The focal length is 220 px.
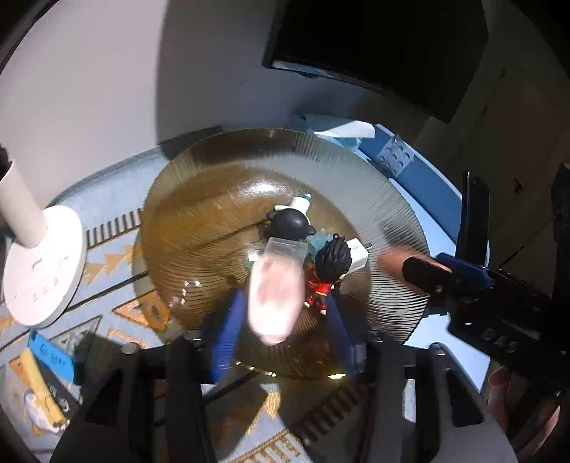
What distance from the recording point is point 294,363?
0.129 metres

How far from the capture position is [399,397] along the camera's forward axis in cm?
4.4

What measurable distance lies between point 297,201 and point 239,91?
7.63 inches

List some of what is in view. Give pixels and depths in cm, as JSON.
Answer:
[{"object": "white charger", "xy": [356, 255], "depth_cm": 21.0}, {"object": "pink capsule", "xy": [276, 291], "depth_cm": 15.9}, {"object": "ribbed amber plate", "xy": [200, 199], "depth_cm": 21.5}, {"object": "dark-haired figurine", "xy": [326, 274], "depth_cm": 19.2}]

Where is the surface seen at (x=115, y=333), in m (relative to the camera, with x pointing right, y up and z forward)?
(-0.148, -0.086, 0.138)

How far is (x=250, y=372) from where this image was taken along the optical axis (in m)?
0.156

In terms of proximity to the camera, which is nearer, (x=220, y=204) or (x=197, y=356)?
(x=197, y=356)

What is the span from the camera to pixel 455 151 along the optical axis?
3.470 feet

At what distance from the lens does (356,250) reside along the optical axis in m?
0.214

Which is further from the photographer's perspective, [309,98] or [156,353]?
[309,98]

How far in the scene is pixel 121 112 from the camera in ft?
0.591

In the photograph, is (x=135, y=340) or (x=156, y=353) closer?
(x=156, y=353)

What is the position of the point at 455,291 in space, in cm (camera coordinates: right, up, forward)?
(9.9, -3.1, 9.3)

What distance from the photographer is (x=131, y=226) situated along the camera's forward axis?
204 millimetres

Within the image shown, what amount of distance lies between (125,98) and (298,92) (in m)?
0.283

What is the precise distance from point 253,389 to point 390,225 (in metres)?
0.228

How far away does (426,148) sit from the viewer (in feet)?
3.359

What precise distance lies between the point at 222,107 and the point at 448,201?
441 millimetres
